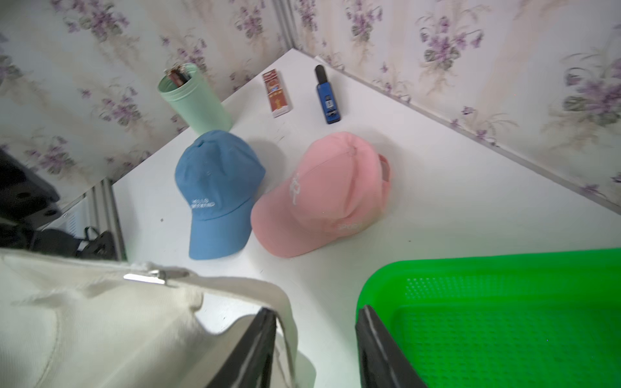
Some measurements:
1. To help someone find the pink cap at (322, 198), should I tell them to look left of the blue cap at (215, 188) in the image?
no
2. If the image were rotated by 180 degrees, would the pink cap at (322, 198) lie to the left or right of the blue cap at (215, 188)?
left
